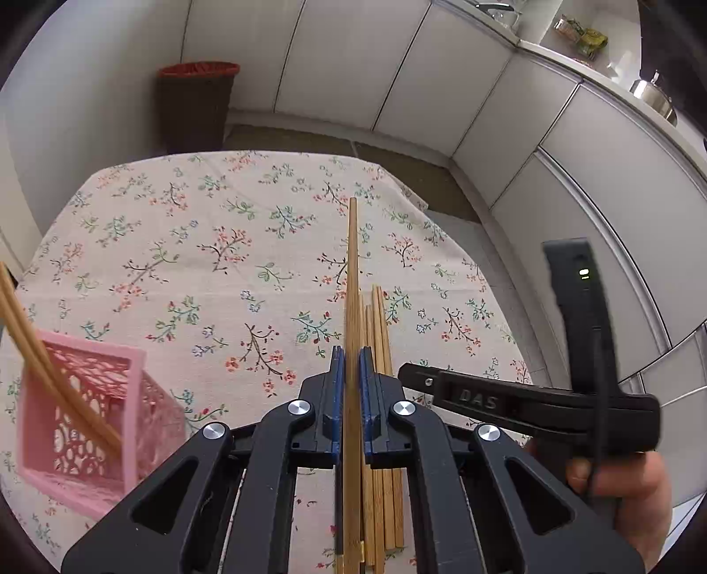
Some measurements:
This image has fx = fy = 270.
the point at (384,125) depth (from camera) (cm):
96.1
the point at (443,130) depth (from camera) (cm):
98.4
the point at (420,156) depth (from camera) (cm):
110.4
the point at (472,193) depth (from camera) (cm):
101.4
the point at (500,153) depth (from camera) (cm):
82.0
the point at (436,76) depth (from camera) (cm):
76.5
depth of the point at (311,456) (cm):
6.5
